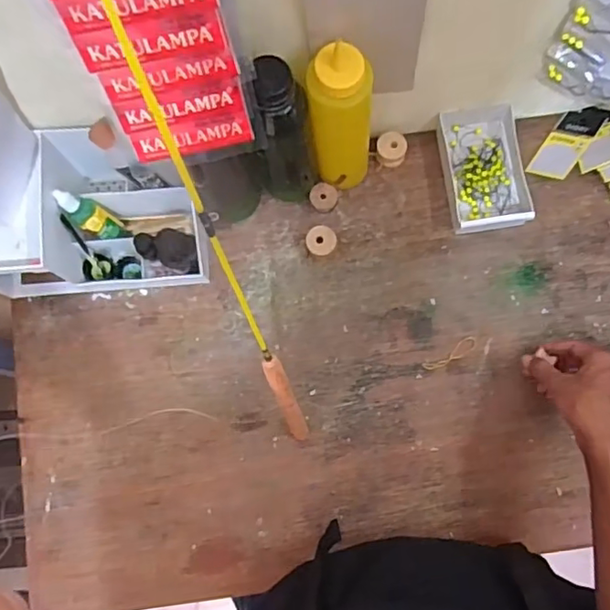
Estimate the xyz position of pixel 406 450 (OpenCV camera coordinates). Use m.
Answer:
(0.113, 0.161, 0.616)

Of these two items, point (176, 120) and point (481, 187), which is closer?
point (176, 120)

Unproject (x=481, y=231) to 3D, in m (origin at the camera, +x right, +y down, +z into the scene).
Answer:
(0.200, -0.081, 0.650)

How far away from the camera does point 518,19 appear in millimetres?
555

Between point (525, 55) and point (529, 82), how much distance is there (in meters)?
0.040

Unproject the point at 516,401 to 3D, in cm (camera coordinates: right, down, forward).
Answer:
(23.2, 10.6, 60.8)

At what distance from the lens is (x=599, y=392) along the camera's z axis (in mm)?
498

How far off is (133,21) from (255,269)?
0.306 m

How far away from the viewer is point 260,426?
636 millimetres

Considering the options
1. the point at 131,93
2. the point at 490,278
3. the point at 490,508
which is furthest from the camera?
the point at 490,278

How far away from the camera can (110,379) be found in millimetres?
660

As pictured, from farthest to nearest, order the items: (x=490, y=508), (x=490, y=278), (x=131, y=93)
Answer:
1. (x=490, y=278)
2. (x=490, y=508)
3. (x=131, y=93)

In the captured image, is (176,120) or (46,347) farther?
(46,347)

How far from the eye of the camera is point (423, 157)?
69.3 cm

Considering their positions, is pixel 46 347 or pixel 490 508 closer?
pixel 490 508

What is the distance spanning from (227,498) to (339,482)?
0.410ft

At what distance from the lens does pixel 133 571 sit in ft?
1.975

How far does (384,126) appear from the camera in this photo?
66.6 cm

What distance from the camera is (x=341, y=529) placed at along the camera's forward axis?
60.0 centimetres

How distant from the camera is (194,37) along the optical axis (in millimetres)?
438

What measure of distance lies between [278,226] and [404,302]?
170 millimetres

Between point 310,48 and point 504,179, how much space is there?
0.270 m

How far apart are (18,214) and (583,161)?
600mm
